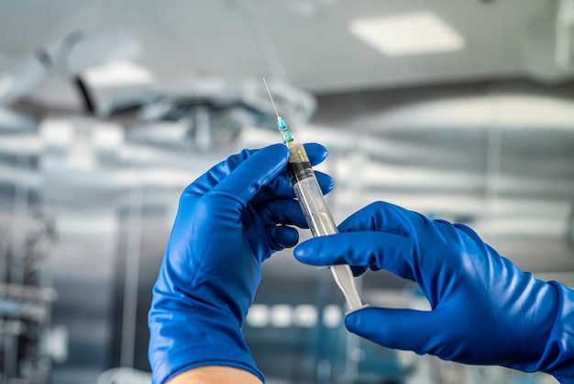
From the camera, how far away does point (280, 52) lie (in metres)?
3.86

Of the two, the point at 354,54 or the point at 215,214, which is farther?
the point at 354,54

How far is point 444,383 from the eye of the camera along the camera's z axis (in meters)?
3.58

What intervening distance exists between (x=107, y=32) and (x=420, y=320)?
3.24 meters

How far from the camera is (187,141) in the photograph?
122 inches

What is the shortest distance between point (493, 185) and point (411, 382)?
3.81 feet

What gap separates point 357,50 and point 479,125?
2.57 ft

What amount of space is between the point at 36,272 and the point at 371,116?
8.66ft

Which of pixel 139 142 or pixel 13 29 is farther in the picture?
pixel 139 142

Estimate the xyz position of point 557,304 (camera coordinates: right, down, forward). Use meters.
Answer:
(0.35, 0.15, 0.90)

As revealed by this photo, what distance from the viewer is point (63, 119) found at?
17.2ft

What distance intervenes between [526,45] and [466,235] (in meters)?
2.33

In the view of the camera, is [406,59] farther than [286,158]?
Yes

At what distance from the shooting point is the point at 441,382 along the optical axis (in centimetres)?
359

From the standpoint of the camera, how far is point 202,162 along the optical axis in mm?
4684

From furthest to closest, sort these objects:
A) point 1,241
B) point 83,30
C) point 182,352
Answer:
1. point 1,241
2. point 83,30
3. point 182,352

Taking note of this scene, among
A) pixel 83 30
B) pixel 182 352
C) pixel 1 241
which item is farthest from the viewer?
pixel 1 241

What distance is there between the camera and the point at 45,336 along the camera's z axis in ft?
16.2

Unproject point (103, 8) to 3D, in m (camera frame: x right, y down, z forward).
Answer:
(-0.91, -0.91, 3.43)

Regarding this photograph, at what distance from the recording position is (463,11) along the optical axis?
10.3 ft

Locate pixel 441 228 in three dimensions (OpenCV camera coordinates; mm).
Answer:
(195, 46, 875)

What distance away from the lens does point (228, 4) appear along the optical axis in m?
3.24

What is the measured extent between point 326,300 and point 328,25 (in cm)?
167
